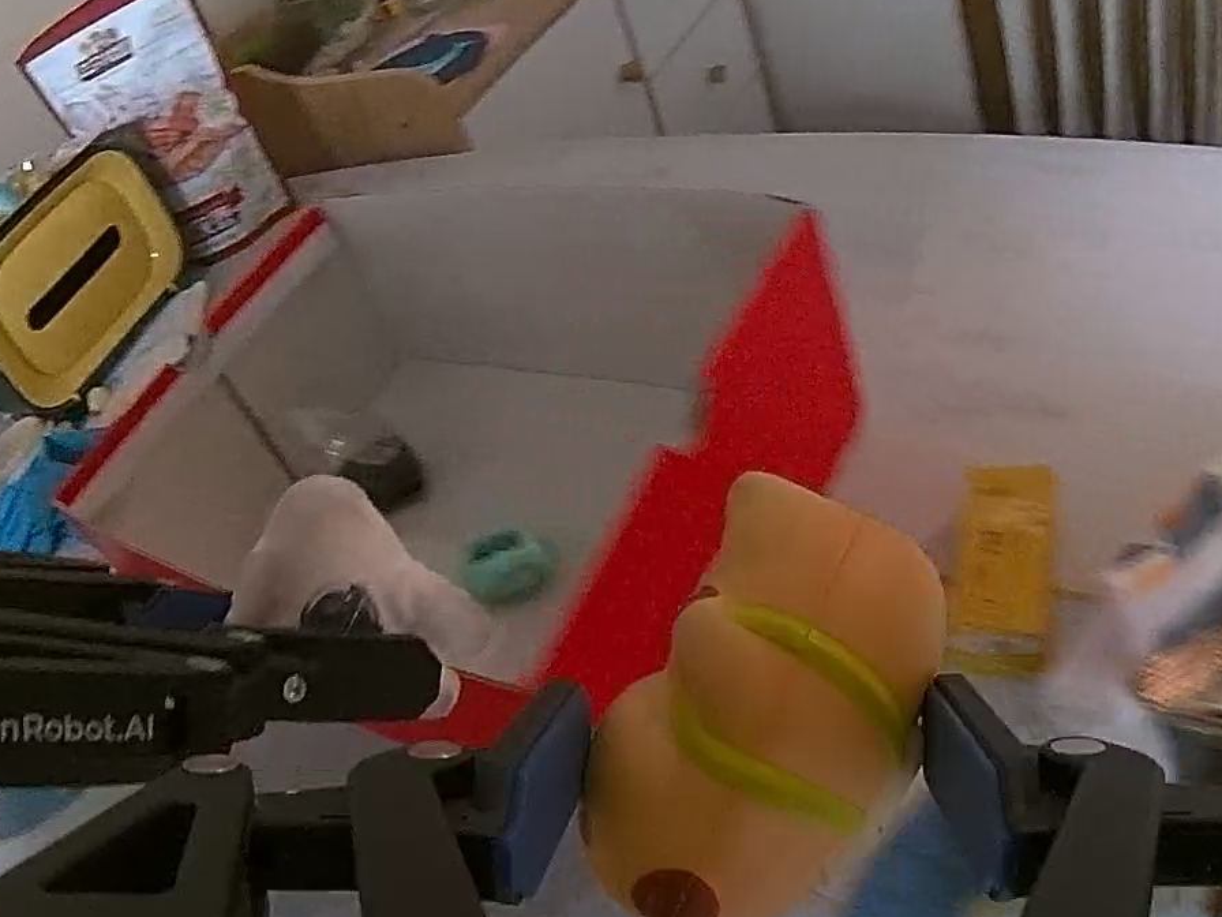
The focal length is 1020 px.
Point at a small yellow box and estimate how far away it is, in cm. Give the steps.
Position in the image: (1004, 547)
Edge pixels: (956, 565), (1050, 572)
Apparent span = √((1050 − 956)² + (572 − 565)²) = 94 px
Actual span ≈ 3.2 cm
Depth = focal length × actual span / apparent span = 1020 × 3.2 / 94 = 34.7 cm
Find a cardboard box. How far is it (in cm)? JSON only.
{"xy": [587, 363], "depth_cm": 48.5}
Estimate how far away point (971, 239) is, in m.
0.500
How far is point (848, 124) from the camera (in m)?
1.313
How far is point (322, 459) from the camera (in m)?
0.499
